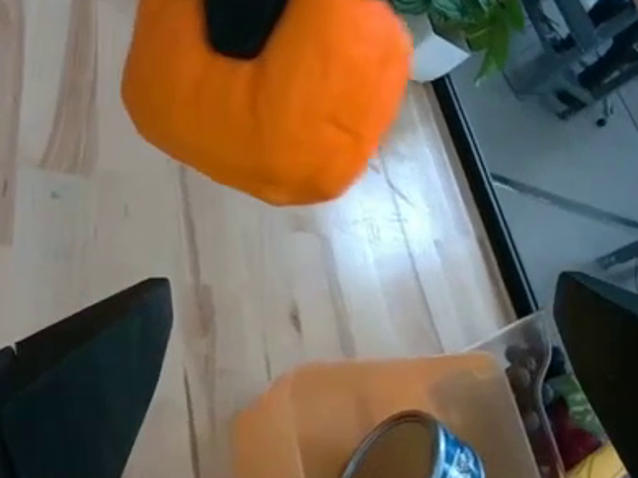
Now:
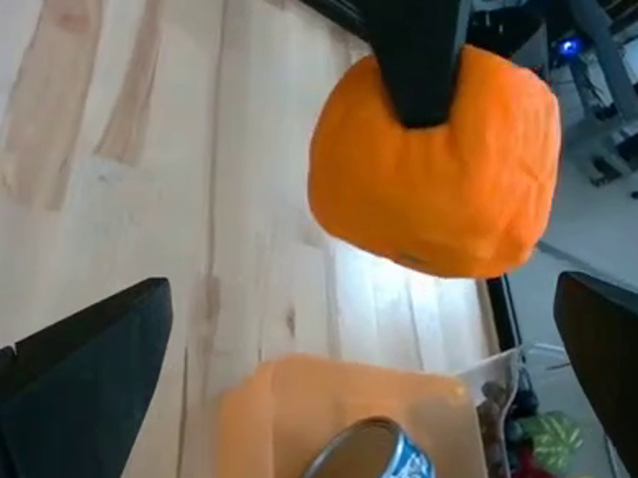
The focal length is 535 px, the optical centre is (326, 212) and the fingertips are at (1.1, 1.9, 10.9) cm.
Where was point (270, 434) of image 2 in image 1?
[297, 451]
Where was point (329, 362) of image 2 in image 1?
[345, 364]
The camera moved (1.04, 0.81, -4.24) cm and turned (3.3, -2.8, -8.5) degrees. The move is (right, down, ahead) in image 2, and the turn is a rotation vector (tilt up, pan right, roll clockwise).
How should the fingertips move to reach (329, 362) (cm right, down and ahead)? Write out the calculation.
In image 1: (345, 364)
Lens distortion: small
Corrected for the turn = (345, 364) rotated by (-3.3, 2.8, 8.5) degrees = (346, 401)
Shift in y = 401 - 362 = 39 px
Pixels from centre = 401 - 212 = 189 px
Depth = (focal length * move down - pixels from centre * move ahead) / shift = (535 * 0.81 - 189 * (-4.24)) / 39 = (433.35 - (-801.36)) / 39 = 1234.71 / 39 = 31.7 cm
Right of the camera = (x - centre x) * depth / focal length = (329 - 326) * 31.7 / 535 = 0.2 cm
Down from the camera = (y - centre y) * depth / focal length = (362 - 212) * 31.7 / 535 = 8.9 cm
Offset = (right, down, depth) - fingertips = (0.2, 8.9, 31.7) - (1.1, 1.9, 10.9) = (-0.9, 7.0, 20.8) cm
If I closed now, would that point be between the fingertips? no
